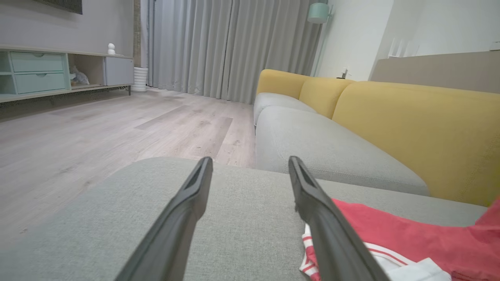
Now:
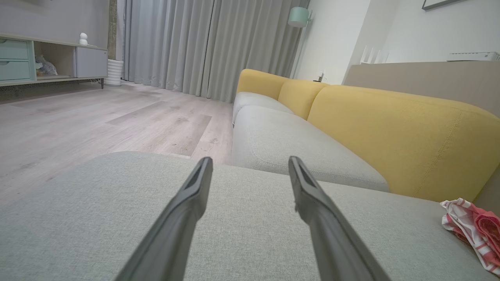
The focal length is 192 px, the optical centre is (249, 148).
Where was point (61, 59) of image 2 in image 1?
[92, 69]
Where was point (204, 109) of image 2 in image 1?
[225, 111]
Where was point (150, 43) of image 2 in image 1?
[172, 49]
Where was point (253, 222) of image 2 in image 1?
[295, 232]
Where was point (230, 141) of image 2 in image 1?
[252, 143]
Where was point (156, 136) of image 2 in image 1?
[181, 139]
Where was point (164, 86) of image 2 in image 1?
[186, 91]
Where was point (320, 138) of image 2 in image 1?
[350, 138]
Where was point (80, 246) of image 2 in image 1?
[127, 257]
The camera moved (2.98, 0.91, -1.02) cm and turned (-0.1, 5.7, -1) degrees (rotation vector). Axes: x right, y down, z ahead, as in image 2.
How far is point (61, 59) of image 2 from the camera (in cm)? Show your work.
Same point in image 1: (92, 69)
Lens distortion: too large to triangulate
Estimated depth ≈ 183.3 cm
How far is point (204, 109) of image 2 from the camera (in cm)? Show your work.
Same point in image 1: (225, 111)
Lens distortion: small
Without the rotation = (225, 111) rotated by (0.1, -5.7, 1) degrees = (206, 109)
Shift in x = 206 - 204 = 2 px, too small to triangulate
Estimated depth ≈ 264.5 cm
